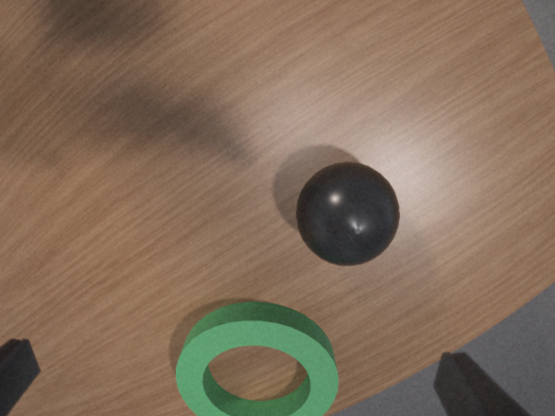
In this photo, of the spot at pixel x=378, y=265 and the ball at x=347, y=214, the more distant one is the spot at pixel x=378, y=265.
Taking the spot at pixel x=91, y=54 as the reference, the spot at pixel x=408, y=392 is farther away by 47 in.
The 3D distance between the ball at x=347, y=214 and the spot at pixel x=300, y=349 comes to 4 in.
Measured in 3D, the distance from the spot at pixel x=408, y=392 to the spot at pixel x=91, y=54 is 64 in.
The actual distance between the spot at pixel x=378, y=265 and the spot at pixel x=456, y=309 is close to 3 in.
